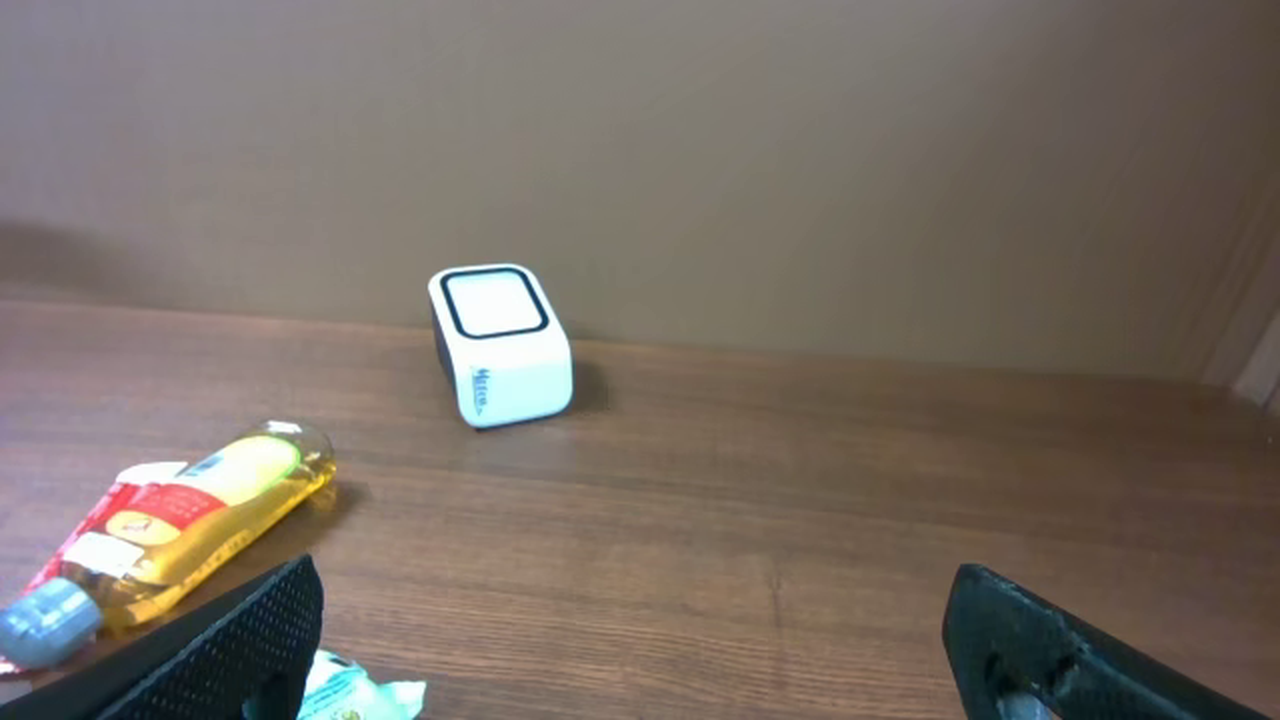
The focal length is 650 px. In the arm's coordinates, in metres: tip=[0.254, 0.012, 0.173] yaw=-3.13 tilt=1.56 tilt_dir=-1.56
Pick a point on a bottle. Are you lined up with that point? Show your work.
Bottle: pixel (149, 549)
Spot straight below the gripper: below the picture
Error right in the picture ≈ -0.219 m
Error up in the picture ≈ 0.162 m
Picture right, in the arm's axes = (cos(yaw), sin(yaw)) = (cos(-3.13), sin(-3.13)) = (-1.000, -0.012)
Picture up, in the arm's axes = (-sin(yaw), cos(yaw)) = (0.012, -1.000)
Move = error right · picture right + error up · picture up = -0.219 · (-1.000, -0.012) + 0.162 · (0.012, -1.000) = (0.221, -0.159) m
New position = tip + move = (0.254, 0.012) + (0.221, -0.159) = (0.475, -0.147) m
Distance to move = √(0.221² + (-0.159)²) = 0.272 m
Lined up (within 0.02 m)? 0.272 ≥ 0.02, so no
